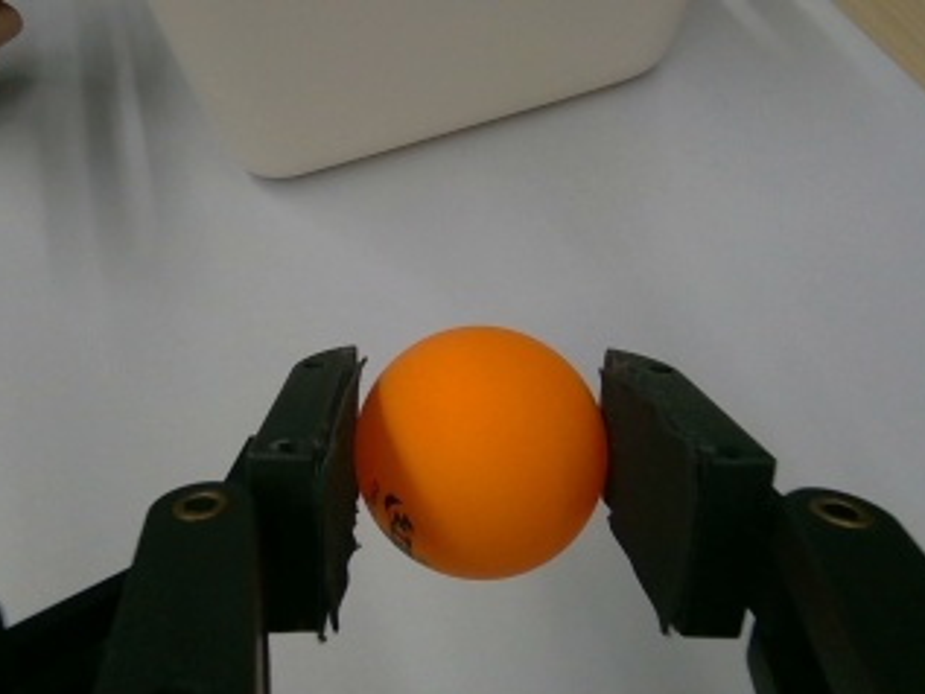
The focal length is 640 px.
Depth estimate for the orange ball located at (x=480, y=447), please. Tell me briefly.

The orange ball located at (x=480, y=447) sits about 72mm away.

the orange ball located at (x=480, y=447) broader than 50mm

no

